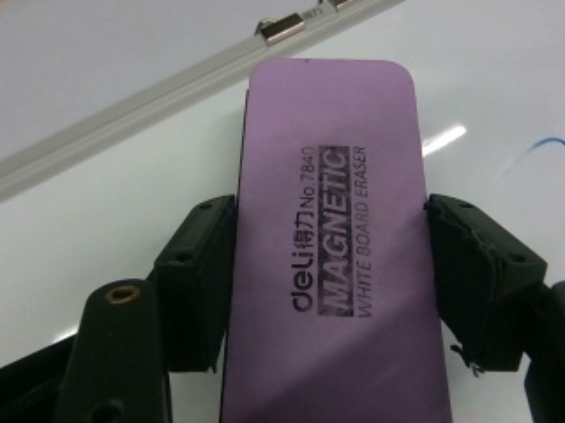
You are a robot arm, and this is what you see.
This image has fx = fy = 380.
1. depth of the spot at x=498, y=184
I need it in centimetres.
It's about 13 cm away.
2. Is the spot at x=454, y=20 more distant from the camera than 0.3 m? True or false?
False.
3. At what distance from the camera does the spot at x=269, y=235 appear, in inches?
It's about 3 in away.
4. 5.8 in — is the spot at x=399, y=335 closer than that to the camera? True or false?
True.
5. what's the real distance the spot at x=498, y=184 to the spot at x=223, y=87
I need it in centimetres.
I get 11 cm.
